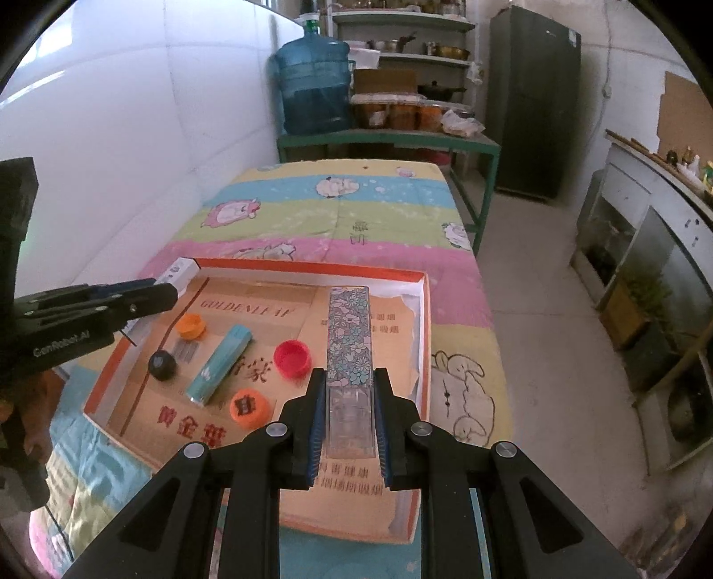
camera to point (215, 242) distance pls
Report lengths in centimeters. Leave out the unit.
38
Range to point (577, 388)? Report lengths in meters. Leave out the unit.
0.68
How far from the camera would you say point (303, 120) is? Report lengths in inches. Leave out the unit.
33
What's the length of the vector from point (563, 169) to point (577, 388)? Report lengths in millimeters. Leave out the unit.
1716
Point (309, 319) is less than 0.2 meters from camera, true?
no
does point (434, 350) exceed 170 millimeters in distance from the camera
yes
